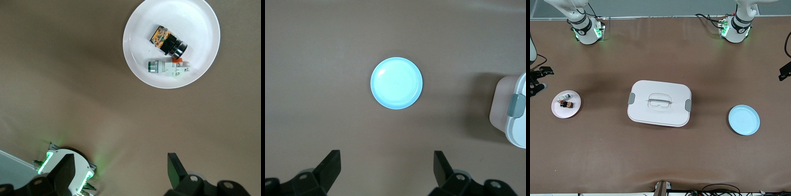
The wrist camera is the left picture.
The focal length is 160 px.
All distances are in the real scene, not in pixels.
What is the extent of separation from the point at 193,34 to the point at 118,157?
422 millimetres

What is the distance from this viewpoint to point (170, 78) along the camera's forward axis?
34.4 cm

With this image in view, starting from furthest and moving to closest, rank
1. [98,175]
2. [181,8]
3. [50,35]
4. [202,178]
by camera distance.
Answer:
1. [98,175]
2. [50,35]
3. [181,8]
4. [202,178]

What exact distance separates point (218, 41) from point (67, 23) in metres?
0.308

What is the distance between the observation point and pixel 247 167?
1.441ft

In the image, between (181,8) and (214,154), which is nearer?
(181,8)

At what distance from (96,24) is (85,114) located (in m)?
0.247

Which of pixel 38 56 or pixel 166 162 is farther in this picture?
pixel 166 162

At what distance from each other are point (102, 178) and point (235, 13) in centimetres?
63.3

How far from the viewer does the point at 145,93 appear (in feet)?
1.267

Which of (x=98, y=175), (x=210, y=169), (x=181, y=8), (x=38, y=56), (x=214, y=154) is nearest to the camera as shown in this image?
(x=181, y=8)

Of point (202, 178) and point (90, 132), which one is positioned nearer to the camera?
point (202, 178)

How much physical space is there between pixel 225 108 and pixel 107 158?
39.1 cm

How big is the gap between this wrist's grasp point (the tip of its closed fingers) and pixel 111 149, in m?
0.367

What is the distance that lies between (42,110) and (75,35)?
0.269 m

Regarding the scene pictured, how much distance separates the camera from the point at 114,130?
468 mm

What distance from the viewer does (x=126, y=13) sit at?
1.010 feet

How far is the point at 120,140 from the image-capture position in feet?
1.589

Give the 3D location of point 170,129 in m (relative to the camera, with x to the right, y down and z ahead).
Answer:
(0.106, 0.084, 0.426)

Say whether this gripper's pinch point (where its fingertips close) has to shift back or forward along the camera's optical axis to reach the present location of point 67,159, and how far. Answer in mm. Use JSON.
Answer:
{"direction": "back", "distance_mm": 29}

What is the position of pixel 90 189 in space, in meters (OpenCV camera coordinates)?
(-0.159, 0.349, 0.601)

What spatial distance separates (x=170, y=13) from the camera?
29.1 centimetres

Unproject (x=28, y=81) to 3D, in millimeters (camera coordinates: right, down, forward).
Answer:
(-291, -48, 440)

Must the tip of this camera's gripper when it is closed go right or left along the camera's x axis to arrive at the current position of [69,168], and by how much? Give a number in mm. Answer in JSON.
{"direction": "left", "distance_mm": 43}

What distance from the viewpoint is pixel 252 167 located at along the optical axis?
0.435 m

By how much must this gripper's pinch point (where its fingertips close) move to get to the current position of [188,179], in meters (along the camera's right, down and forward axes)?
(0.048, -0.006, -0.060)

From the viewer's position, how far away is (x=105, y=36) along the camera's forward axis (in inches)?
13.29
